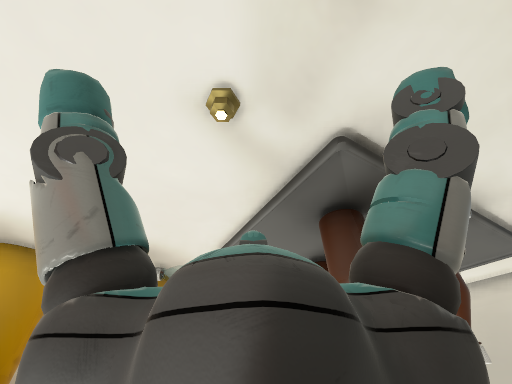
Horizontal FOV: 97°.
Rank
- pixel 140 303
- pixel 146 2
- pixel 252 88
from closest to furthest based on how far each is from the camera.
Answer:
1. pixel 140 303
2. pixel 146 2
3. pixel 252 88

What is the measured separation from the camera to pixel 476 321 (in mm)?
550

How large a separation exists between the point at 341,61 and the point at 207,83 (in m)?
0.106

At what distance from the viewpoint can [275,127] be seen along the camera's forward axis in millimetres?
217

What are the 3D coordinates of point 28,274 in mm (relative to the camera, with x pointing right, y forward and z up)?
(-393, 391, -143)

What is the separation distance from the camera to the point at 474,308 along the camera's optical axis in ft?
1.837

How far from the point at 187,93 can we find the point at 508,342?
79.9 centimetres

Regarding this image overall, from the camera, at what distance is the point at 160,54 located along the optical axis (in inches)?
6.61

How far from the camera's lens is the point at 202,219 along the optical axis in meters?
0.341

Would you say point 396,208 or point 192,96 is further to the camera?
point 192,96

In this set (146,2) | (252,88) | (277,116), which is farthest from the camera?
(277,116)

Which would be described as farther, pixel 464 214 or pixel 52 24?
pixel 52 24

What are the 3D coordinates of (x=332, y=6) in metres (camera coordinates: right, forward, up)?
(0.050, 0.147, 0.120)

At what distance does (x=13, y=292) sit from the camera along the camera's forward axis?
14.51 inches

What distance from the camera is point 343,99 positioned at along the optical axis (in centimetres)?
19.6

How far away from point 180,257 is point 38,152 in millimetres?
419

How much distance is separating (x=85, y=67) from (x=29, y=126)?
98 millimetres

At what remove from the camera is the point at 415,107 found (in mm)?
79

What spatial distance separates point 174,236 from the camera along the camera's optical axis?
1.248 feet

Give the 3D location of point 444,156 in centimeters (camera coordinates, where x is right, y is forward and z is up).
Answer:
(5.3, 6.3, 1.0)

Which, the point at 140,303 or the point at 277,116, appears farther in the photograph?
the point at 277,116

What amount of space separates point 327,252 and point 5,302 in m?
0.500

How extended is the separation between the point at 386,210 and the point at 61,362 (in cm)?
7.8
